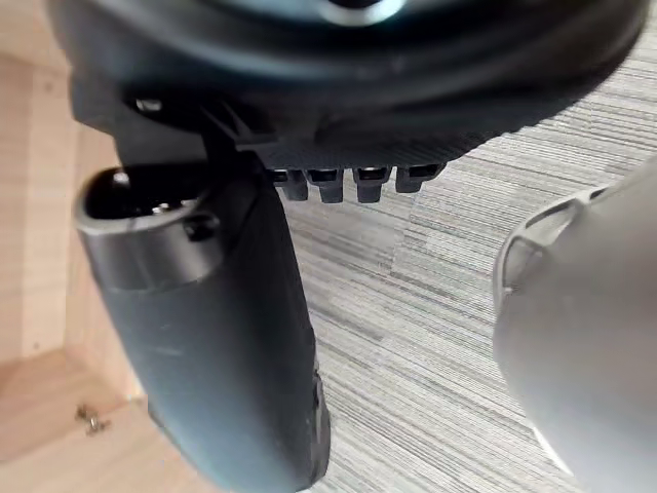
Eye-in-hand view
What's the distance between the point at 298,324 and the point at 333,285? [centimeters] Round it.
It comes to 61 cm.

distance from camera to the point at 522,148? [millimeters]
Looks like 493 mm.

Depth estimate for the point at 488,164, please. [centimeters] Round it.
Close to 52 cm.

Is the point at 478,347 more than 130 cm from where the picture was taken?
no

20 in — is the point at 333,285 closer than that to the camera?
no

